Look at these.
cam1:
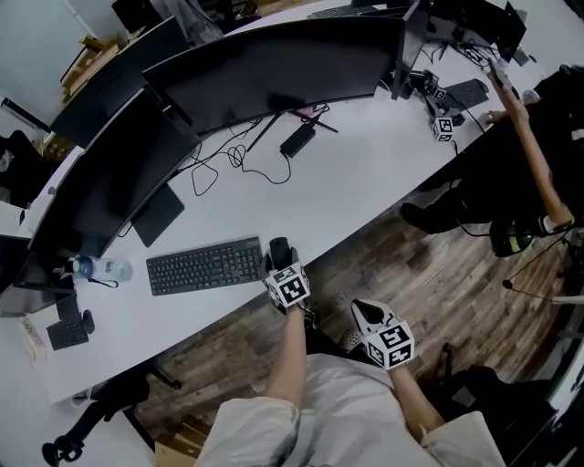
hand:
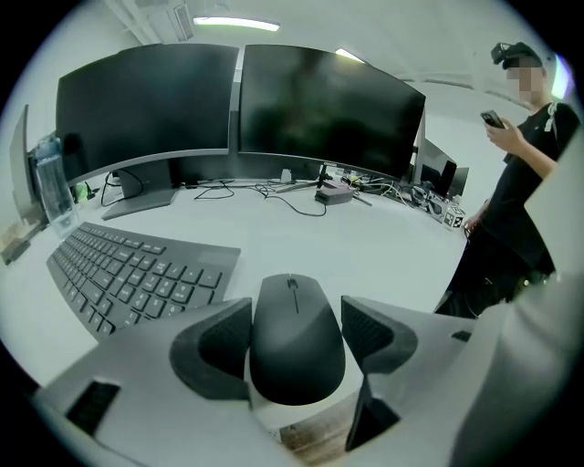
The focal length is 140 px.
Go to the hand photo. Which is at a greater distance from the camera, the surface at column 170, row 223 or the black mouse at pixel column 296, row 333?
the surface at column 170, row 223

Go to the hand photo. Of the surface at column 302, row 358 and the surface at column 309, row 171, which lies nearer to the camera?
the surface at column 302, row 358

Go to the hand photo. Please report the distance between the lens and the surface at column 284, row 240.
0.212 m

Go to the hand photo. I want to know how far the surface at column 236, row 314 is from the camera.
0.069 m

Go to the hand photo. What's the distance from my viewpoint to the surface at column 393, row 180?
0.461 m

